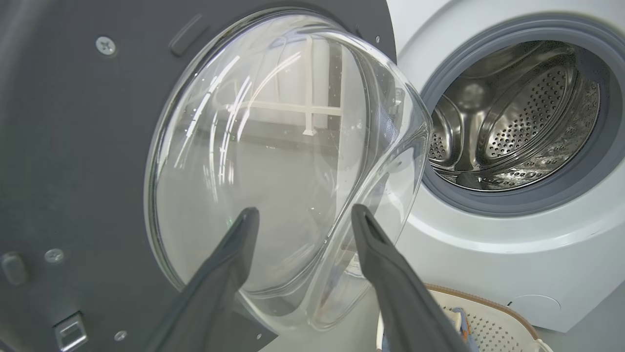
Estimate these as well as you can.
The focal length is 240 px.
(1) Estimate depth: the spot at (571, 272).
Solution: Around 42.6 cm
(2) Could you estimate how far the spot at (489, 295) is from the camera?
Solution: Around 51.8 cm
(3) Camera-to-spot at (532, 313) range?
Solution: Around 50.3 cm
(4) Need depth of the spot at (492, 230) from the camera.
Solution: Around 45.9 cm
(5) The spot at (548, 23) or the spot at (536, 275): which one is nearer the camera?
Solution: The spot at (548, 23)
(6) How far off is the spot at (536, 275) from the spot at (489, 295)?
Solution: Around 10.5 cm
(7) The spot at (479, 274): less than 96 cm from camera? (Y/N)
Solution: Y
